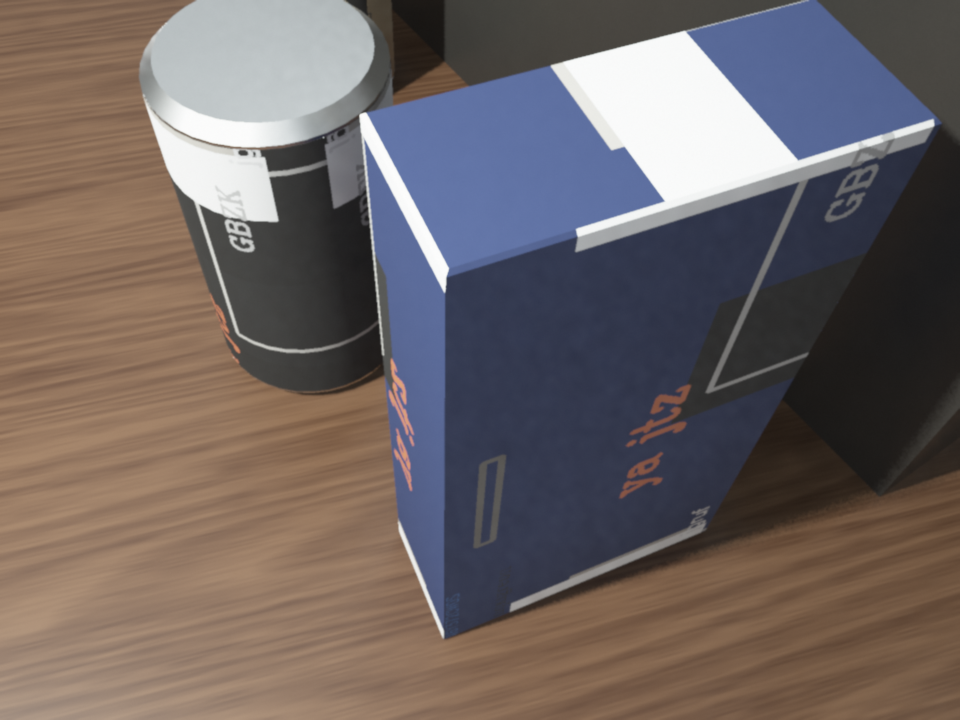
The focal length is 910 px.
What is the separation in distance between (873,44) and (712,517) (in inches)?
5.71

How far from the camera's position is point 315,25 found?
0.247 m

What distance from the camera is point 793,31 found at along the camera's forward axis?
0.169m

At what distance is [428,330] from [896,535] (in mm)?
215

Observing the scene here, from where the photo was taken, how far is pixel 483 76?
1.329ft

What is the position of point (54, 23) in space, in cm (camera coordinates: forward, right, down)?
(43.6, -20.3, -16.1)

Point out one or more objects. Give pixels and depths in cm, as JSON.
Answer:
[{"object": "can", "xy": [276, 176], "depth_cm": 23.4}]

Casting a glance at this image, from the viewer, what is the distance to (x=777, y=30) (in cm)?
16.9

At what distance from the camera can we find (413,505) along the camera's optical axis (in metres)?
0.244

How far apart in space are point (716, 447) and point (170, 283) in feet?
0.715

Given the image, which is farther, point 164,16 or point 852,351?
point 164,16

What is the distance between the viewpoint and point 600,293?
6.12 inches

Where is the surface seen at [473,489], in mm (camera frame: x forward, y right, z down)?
(198, -1, 28)

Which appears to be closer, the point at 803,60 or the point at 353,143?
the point at 803,60

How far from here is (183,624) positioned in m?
0.276

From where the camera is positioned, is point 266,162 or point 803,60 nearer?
point 803,60

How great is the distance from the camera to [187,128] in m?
0.227

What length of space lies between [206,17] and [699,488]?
18.9 cm
